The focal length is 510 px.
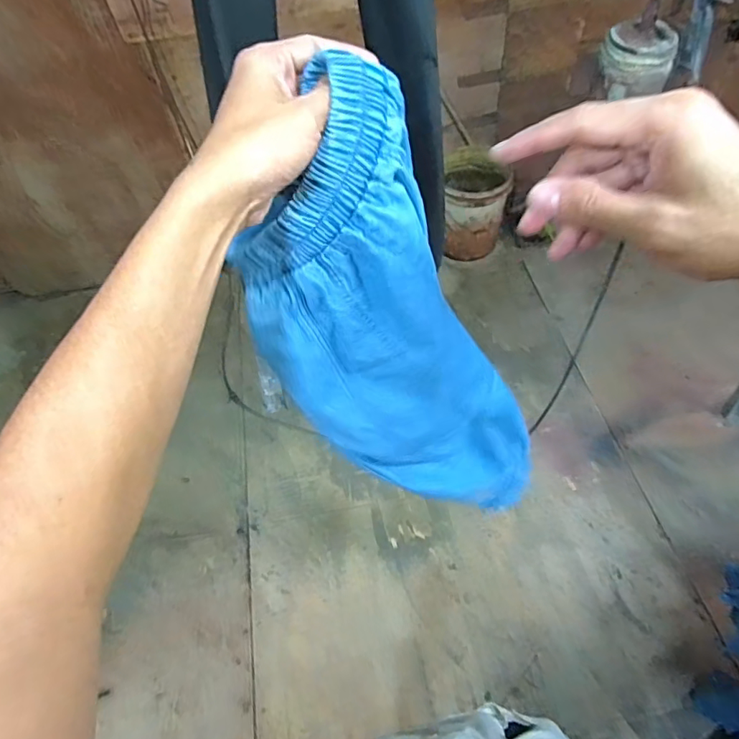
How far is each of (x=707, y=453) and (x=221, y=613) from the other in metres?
1.60

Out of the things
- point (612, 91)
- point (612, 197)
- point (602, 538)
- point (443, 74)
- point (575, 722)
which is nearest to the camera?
point (612, 197)

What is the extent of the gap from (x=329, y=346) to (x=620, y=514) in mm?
1483

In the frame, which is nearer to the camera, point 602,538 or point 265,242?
point 265,242

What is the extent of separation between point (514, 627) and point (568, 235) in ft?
4.57

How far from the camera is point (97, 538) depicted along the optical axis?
0.25 metres

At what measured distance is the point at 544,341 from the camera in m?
1.98

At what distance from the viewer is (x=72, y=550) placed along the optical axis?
24.0 cm

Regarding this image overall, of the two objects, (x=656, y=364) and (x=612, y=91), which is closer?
(x=612, y=91)

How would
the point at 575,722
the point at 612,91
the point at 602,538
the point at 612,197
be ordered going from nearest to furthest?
the point at 612,197 → the point at 612,91 → the point at 575,722 → the point at 602,538

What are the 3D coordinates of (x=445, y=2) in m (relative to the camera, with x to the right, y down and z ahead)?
(0.253, -1.229, 1.705)

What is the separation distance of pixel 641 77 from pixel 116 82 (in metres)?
1.60

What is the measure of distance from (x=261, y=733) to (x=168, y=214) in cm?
142.8

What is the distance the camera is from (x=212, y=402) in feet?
5.75

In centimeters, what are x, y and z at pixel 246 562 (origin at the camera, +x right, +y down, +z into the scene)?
(-37.2, 58.5, 154.0)

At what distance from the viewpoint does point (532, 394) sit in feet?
6.03

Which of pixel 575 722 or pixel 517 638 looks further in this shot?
pixel 517 638

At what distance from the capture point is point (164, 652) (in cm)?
138.7

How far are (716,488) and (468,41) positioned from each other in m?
1.76

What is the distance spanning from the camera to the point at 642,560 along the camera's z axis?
4.955 feet

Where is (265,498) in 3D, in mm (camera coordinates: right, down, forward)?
(-343, 423, 1673)

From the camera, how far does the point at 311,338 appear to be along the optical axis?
1.430 feet

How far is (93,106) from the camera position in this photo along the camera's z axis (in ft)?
5.63
